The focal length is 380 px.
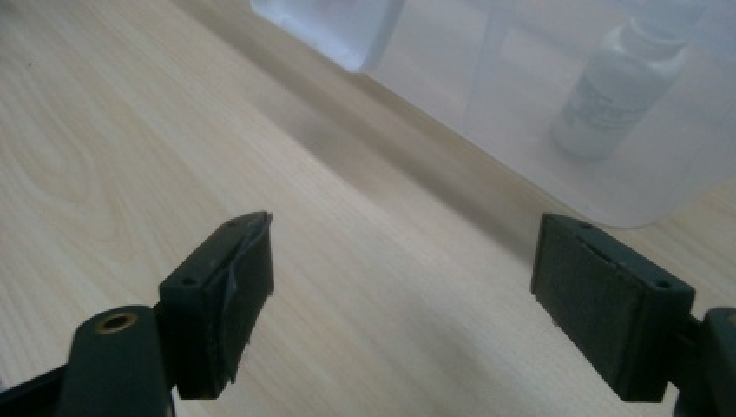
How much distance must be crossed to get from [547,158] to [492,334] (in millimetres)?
89

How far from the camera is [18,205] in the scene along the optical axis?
0.612 ft

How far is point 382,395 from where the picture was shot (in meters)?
0.140

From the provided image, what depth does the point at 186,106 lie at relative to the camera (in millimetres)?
209

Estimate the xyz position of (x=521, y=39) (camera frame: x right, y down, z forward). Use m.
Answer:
(0.089, -0.098, 0.217)

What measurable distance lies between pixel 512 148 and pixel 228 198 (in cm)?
14.0

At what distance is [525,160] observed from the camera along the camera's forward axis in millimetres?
181

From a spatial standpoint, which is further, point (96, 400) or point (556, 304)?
point (556, 304)

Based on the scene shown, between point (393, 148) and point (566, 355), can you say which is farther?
point (393, 148)

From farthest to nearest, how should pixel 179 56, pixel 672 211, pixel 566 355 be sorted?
1. pixel 179 56
2. pixel 672 211
3. pixel 566 355

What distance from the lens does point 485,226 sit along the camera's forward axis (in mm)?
167

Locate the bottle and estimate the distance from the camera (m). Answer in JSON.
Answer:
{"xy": [611, 86], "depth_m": 0.143}

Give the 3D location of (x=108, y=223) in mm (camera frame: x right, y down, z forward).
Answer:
(-124, 7, 179)

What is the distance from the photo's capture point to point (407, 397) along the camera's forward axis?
0.139 metres

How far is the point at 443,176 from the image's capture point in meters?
0.180

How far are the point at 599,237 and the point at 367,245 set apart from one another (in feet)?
0.324

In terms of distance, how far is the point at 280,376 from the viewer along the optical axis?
14.5 cm

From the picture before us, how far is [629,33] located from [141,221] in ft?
0.710

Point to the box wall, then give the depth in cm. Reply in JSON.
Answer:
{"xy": [485, 112], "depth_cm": 19.6}
